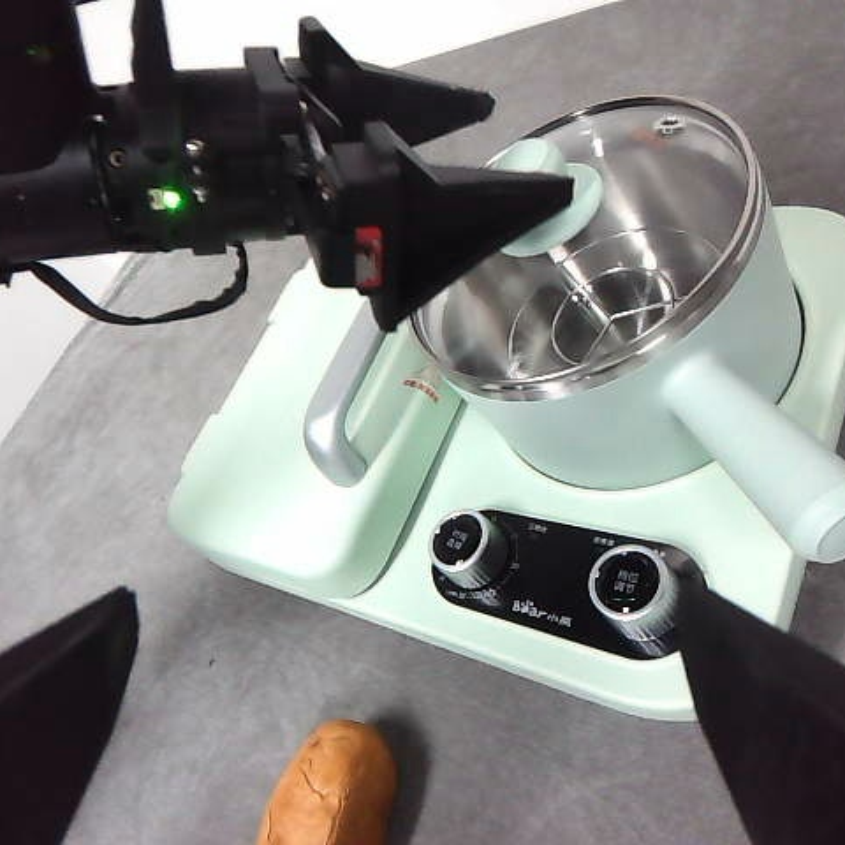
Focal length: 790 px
1. Along the line the hand is pointing, how far ahead of the fingertips does the lid located at (546, 324) lie?
0.255 m
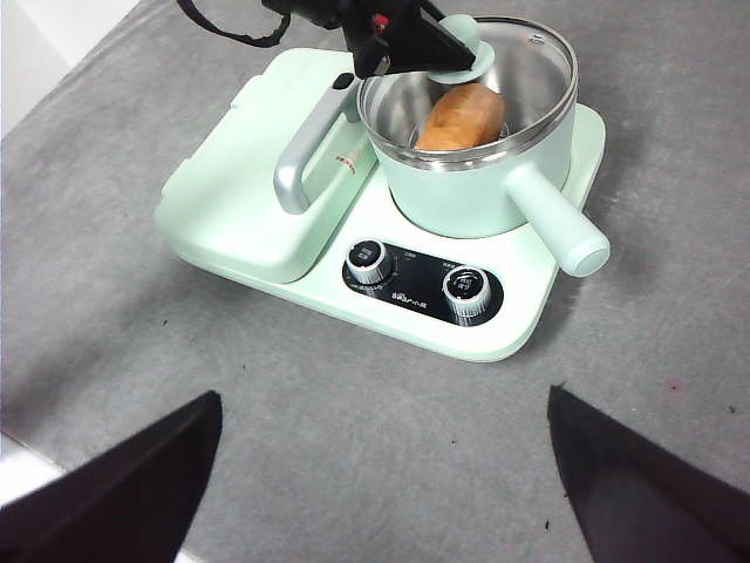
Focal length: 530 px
2. Along the line the hand is pointing, how far ahead of the fingertips does the orange-brown potato located at (466, 117) lie?
0.286 m
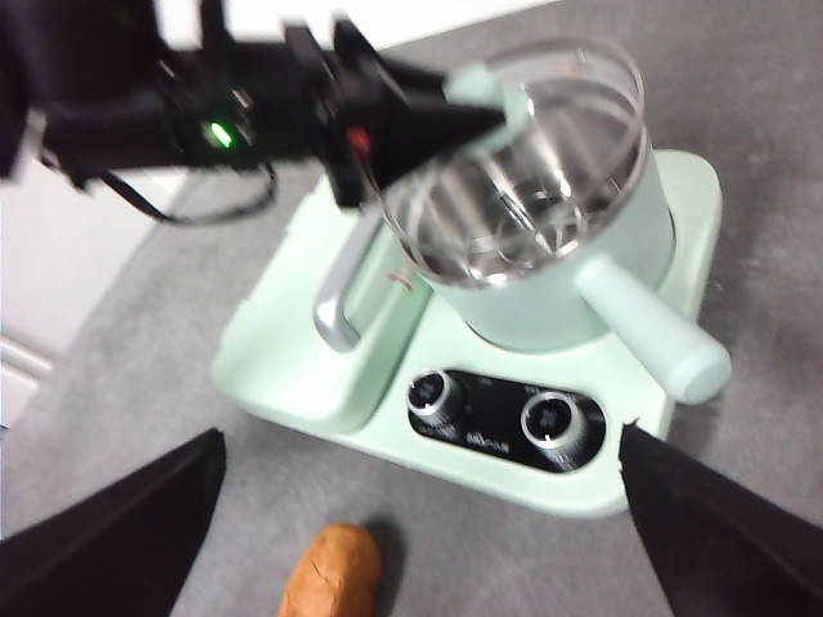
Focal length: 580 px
3. Along the line the hand is pointing, how far ahead of the fingertips does the potato located at (332, 584) lie?
0.174 m
